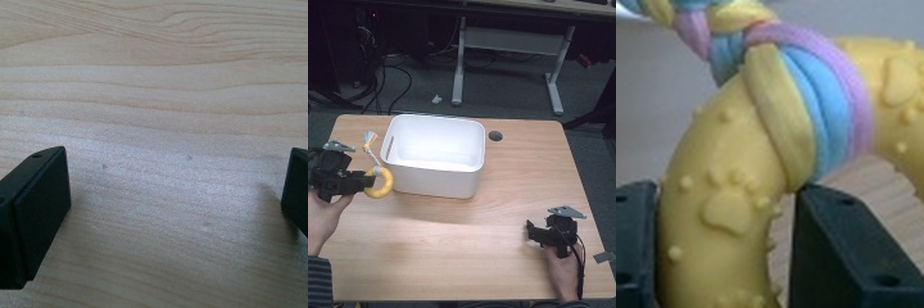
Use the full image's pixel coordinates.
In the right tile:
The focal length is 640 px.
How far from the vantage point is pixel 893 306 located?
0.074 m

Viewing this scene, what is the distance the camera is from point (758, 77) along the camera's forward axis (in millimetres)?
87

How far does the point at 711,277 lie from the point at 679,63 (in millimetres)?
109

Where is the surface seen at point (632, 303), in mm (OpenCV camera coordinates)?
(-16, 17, 71)

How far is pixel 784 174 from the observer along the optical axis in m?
0.090

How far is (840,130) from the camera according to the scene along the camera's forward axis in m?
0.089

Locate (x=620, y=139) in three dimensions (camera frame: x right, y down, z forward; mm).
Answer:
(-53, -5, 223)

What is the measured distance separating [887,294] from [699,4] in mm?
49

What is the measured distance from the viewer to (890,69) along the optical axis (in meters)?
0.092

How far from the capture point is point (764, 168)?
0.087m

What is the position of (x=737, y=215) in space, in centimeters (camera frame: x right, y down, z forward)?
(-0.5, 0.8, 8.6)

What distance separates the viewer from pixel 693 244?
0.086 meters

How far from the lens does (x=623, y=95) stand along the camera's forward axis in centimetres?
19.7

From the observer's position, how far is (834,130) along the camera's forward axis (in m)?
0.088
